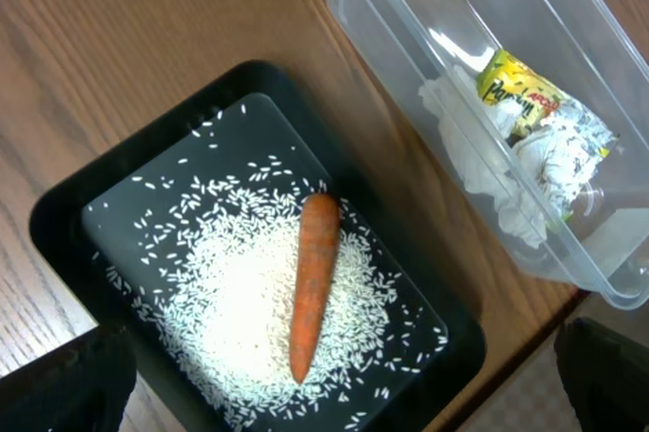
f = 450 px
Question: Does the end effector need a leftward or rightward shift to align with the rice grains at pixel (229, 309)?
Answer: Left.

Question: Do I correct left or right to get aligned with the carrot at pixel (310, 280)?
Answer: Left.

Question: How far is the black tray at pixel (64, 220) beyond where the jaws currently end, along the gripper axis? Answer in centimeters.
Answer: 17.9 cm.

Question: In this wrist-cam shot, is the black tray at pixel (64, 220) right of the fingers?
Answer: Nope.

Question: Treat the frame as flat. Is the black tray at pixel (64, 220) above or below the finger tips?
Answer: Above.

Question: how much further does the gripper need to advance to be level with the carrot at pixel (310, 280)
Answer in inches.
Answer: 7.0 in.

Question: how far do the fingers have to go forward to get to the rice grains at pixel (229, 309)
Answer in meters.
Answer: 0.173 m.

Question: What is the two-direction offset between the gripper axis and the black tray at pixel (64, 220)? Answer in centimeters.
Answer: 18.1 cm left, 7.5 cm down.

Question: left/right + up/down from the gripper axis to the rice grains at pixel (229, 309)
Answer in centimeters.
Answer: 7.8 cm left, 14.4 cm down.

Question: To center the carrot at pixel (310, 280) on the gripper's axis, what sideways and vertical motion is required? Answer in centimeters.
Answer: 2.2 cm left, 12.3 cm down.

